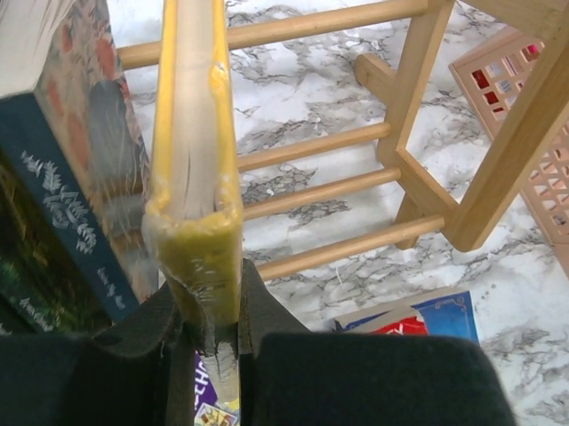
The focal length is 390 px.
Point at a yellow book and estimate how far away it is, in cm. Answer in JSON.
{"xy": [194, 208], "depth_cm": 6.2}
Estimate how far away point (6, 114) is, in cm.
13.4
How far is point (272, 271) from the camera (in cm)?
31.6
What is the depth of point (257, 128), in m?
0.40
